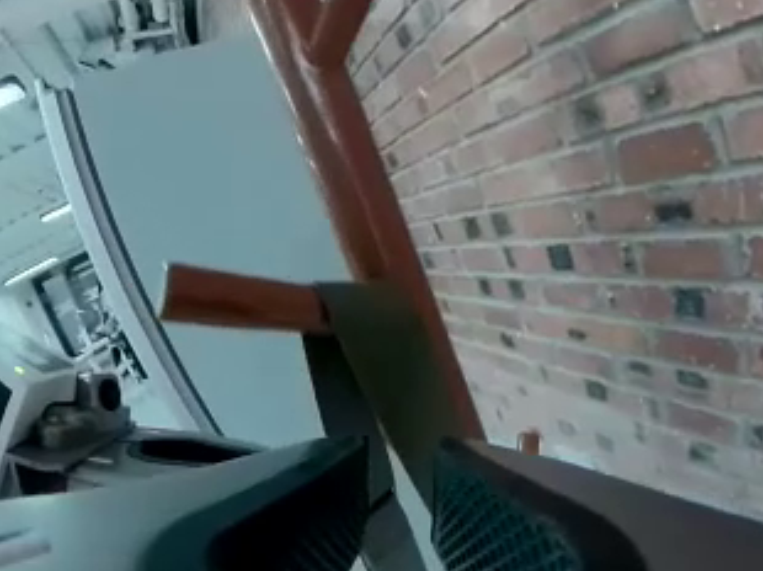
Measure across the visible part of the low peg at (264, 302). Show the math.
Actual span ~ 4.9 cm
Edges: (165, 292), (325, 309)
Span in pixels = sqrt((325 - 165)**2 + (309 - 292)**2) = 161 px
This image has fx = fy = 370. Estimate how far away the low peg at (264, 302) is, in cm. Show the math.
Distance = focal length * actual span / span in pixels = 370 * 4.9 / 161 = 11.3 cm
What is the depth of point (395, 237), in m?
0.154
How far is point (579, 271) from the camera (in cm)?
48.6
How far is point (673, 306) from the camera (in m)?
0.383
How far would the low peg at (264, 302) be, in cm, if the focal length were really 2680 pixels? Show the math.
Distance = focal length * actual span / span in pixels = 2680 * 4.9 / 161 = 81.6 cm
